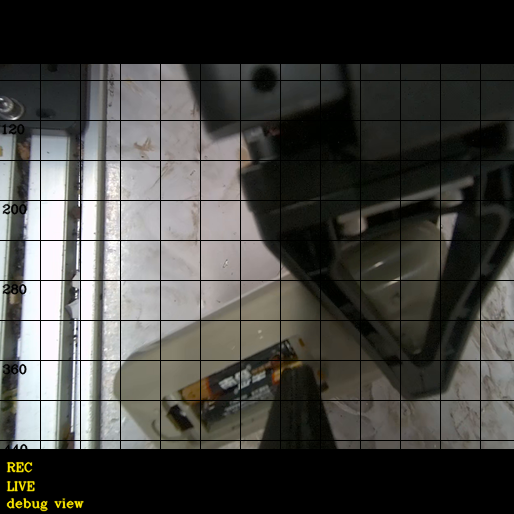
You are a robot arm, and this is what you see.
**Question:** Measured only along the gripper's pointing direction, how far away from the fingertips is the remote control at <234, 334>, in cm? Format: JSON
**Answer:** {"result_cm": 0.7}

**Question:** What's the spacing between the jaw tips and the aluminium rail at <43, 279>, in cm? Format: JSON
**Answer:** {"result_cm": 18.2}

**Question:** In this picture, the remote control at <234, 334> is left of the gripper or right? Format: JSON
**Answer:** {"result": "left"}

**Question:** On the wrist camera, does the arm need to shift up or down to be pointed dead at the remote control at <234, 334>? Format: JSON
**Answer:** {"result": "up"}

